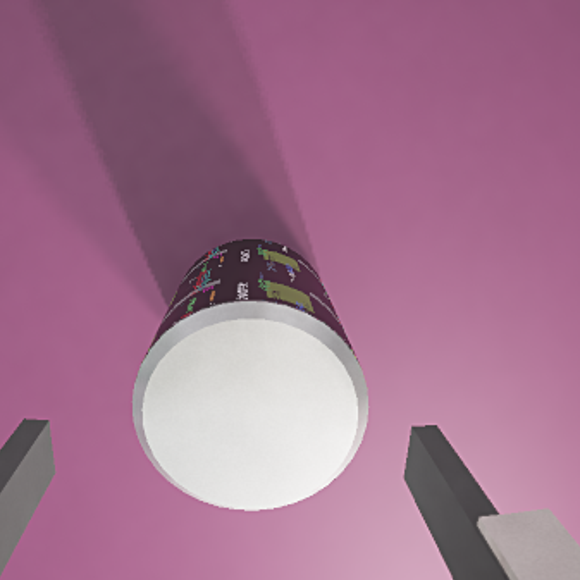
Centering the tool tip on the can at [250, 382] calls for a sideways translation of 6 mm to the right.
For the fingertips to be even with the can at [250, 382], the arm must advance 10 mm.
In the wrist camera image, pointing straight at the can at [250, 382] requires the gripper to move up.
